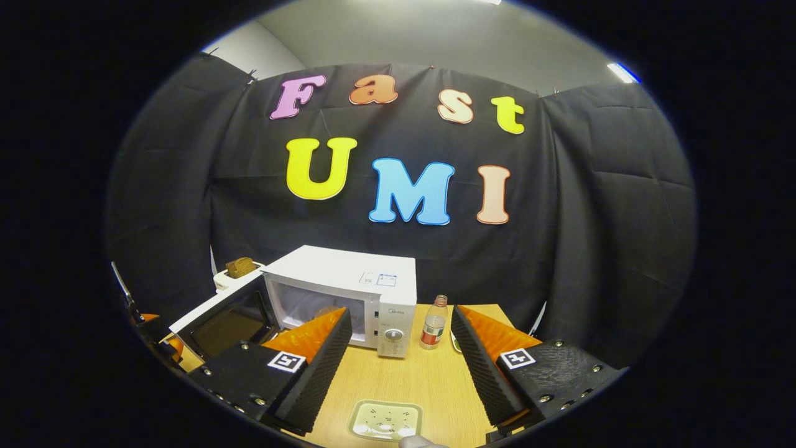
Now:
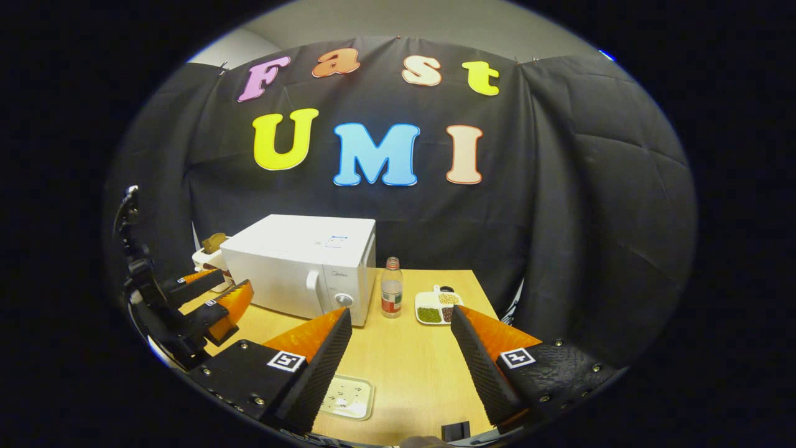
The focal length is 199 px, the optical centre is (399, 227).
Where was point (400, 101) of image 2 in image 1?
[436, 138]
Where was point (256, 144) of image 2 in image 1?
[290, 168]
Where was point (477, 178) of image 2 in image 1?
[505, 218]
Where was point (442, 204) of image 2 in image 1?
[472, 243]
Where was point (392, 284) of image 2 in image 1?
[435, 319]
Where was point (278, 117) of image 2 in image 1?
[315, 143]
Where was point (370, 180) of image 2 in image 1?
[405, 218]
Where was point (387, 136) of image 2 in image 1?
[424, 175]
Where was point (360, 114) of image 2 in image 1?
[397, 148]
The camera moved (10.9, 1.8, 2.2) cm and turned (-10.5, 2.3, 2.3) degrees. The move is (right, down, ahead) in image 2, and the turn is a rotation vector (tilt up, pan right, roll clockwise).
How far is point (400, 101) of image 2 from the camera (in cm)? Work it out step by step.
Match in image 1: (436, 138)
Lens distortion: too large to triangulate
Depth ~ 68.9 cm
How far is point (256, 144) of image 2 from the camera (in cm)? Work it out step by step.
Match in image 1: (290, 168)
Lens distortion: too large to triangulate
Depth ~ 65.5 cm
